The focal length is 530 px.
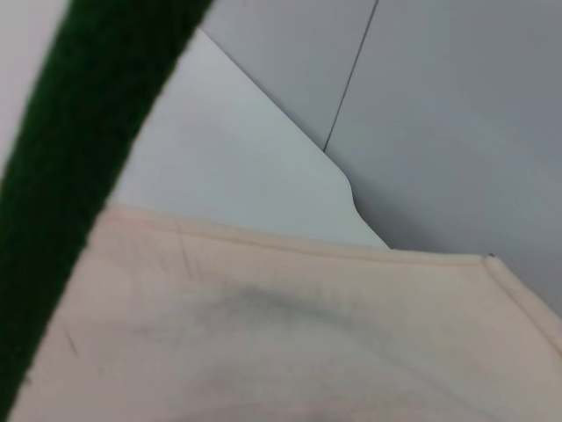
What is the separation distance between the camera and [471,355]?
0.35 meters

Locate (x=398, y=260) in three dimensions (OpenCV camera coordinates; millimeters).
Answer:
(84, 36, 400)

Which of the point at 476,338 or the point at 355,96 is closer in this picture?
the point at 476,338

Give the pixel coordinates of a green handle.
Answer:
(79, 167)

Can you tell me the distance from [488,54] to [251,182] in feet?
0.65

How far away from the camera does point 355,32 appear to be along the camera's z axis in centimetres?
45.6

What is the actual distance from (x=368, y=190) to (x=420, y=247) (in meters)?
0.07

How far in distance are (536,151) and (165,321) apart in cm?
25.3

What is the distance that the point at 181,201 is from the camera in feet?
1.31

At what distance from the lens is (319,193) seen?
1.476 feet

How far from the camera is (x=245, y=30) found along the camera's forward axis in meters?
0.58

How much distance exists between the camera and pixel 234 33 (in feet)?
1.96

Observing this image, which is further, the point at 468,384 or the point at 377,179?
the point at 377,179

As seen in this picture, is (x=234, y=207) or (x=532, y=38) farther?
(x=234, y=207)

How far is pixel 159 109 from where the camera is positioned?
0.49 meters

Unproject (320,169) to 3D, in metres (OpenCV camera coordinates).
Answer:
(0.031, -0.039, 0.478)

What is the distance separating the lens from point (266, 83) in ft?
1.87

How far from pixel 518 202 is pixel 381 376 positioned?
14.9 cm
